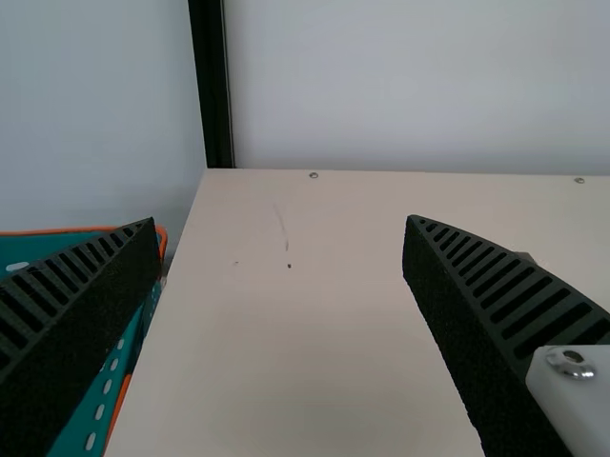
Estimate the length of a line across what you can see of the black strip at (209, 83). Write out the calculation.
Actual span ≈ 4.0 cm
Endpoints: (199, 85), (227, 82)
Apparent span = √((227 − 199)² + (85 − 82)²) = 28 px
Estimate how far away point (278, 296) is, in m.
0.375
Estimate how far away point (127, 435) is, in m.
0.262
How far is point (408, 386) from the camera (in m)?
0.303
